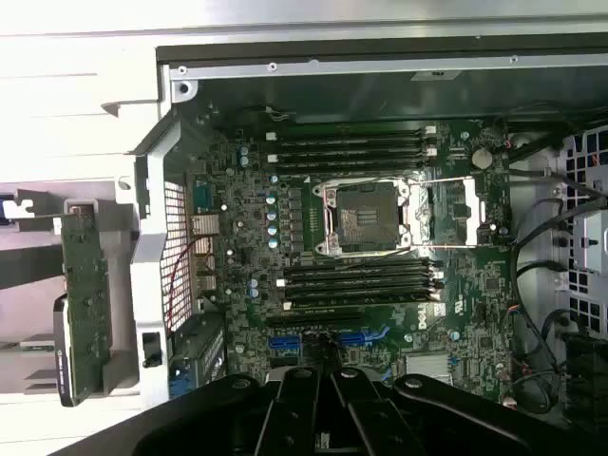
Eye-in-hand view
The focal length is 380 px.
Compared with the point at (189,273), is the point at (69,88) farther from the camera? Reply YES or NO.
YES
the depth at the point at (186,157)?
10.7 inches
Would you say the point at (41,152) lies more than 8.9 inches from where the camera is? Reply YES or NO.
YES
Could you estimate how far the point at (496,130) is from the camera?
14.2 inches
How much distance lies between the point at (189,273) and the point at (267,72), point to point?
7.2 inches
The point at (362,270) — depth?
14.2 inches
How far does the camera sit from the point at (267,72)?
8.1 inches
